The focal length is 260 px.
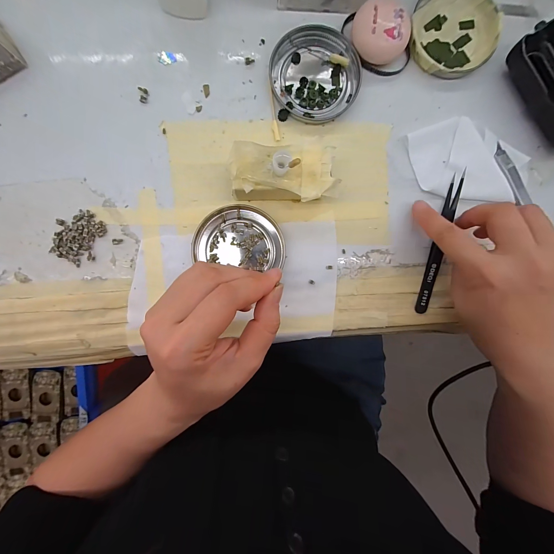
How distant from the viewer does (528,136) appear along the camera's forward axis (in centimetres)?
24.2

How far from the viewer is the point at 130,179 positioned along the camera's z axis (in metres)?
0.229

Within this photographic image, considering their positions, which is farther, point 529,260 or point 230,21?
point 230,21

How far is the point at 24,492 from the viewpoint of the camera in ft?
0.774

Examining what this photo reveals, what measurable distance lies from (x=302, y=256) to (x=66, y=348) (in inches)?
8.76

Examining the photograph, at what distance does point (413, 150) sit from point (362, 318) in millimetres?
162

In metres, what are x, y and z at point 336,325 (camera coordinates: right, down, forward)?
(0.055, 0.045, 0.239)

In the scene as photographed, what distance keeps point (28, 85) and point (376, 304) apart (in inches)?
14.15

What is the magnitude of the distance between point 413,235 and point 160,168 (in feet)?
0.784

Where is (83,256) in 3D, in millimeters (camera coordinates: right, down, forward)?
(-171, -18, 228)

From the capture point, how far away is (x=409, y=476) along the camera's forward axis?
106.8 cm

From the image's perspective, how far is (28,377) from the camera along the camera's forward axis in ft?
1.609

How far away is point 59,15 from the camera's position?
0.220 meters

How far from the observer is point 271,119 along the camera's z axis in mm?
231

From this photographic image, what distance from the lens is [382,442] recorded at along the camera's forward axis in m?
1.143

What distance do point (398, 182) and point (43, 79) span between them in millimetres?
324

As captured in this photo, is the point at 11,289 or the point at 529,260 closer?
the point at 529,260

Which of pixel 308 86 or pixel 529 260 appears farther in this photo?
pixel 308 86

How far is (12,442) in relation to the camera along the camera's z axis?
0.490 m

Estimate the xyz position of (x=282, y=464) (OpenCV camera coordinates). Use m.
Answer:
(0.004, 0.138, 0.189)

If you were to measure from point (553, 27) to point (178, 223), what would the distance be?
367mm
